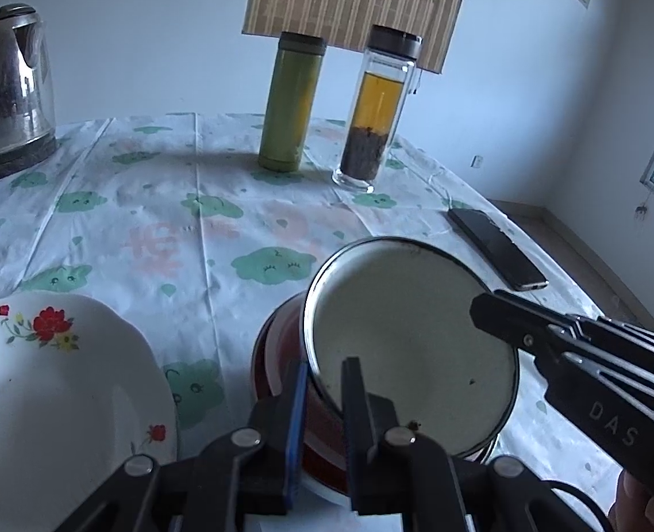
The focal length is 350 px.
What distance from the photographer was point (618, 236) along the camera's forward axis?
2255 millimetres

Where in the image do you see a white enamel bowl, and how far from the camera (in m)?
(410,341), 0.171 m

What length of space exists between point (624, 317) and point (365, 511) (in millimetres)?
3039

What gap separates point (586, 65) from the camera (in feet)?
6.44

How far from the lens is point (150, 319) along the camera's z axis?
221 millimetres

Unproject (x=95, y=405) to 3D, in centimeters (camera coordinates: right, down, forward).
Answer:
(-12.2, 7.2, 14.4)

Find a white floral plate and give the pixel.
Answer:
(32,404)

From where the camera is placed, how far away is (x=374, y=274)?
170 millimetres

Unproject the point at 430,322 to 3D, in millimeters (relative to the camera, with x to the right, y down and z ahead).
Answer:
(53, 29, 172)

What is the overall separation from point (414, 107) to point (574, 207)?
194.1 cm

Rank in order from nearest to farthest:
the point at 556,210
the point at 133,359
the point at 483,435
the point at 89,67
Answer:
1. the point at 483,435
2. the point at 133,359
3. the point at 89,67
4. the point at 556,210

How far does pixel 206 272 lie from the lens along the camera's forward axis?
0.27 metres

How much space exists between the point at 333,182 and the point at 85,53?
61.13 inches

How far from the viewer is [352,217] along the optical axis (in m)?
0.39

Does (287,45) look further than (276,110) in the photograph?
No

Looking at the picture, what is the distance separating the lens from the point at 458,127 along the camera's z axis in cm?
211.3

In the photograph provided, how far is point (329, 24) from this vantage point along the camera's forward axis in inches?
58.50

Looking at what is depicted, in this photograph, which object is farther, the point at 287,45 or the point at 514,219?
the point at 514,219

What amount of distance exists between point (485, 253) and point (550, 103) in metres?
2.69
